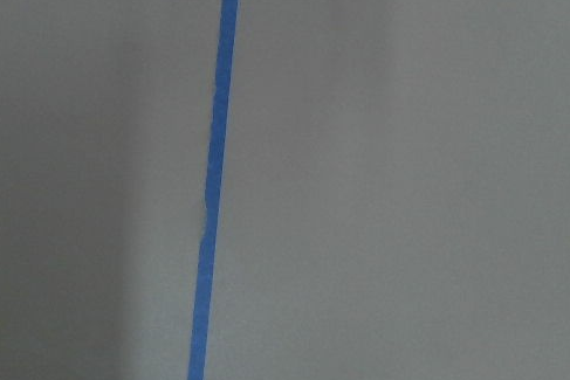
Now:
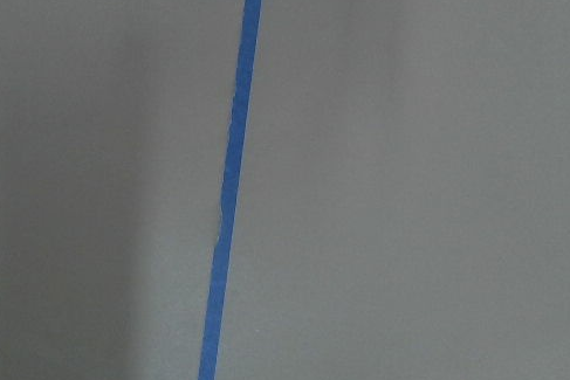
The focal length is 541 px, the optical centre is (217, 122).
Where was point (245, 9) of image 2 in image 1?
[222, 12]
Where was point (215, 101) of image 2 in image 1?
[197, 100]
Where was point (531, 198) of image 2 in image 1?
[504, 184]
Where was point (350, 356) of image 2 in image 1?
[335, 343]
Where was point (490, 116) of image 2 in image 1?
[462, 107]
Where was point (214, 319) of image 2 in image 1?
[202, 312]
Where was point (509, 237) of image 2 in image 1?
[484, 223]
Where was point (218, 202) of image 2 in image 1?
[202, 198]
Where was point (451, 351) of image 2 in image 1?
[432, 335]
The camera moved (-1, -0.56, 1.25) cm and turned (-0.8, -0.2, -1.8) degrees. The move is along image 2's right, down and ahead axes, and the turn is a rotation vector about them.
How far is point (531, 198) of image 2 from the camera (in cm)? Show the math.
Match in image 1: (504, 184)
Lens distortion: small
Corrected for the turn = (504, 184) rotated by (0.8, 0.2, 1.8) degrees = (504, 185)
Shift in x = 504 - 531 = -27 px
Pixels from centre = 504 - 217 = 287 px
Depth = (focal length * move right - pixels from centre * move ahead) / shift = (541 * (-1) - 287 * 1.25) / (-27) = (-541 - 358.75) / (-27) = -899.75 / (-27) = 33.3 cm
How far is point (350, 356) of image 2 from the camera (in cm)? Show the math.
Match in image 1: (335, 343)
Lens distortion: small
Corrected for the turn = (335, 343) rotated by (0.8, 0.2, 1.8) degrees = (329, 338)
Shift in x = 329 - 350 = -21 px
Pixels from centre = 329 - 217 = 112 px
Depth = (focal length * move right - pixels from centre * move ahead) / shift = (541 * (-1) - 112 * 1.25) / (-21) = (-541 - 140) / (-21) = -681 / (-21) = 32.4 cm
